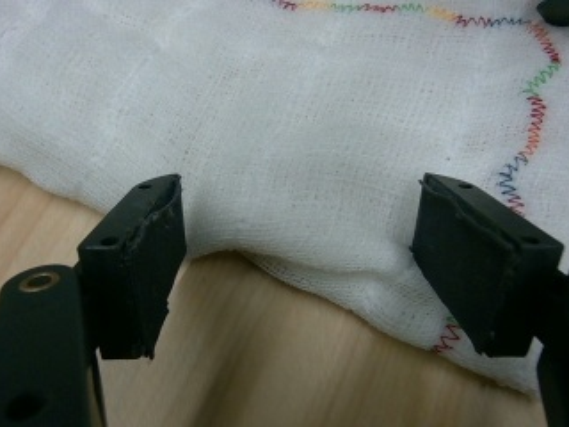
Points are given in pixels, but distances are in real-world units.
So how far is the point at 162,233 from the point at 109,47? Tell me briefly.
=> Best guess: 0.087 metres.
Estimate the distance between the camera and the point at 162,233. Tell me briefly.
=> Maybe 0.080 metres.
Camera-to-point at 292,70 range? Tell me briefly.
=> The camera is 0.129 metres from the point at 292,70.
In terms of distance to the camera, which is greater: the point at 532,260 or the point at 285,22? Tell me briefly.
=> The point at 285,22 is the more distant one.
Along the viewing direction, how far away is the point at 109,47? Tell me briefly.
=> I'd say 0.131 metres.
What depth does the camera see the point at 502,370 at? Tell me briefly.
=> Around 0.094 metres.
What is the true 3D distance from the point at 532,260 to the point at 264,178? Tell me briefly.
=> ~0.067 metres
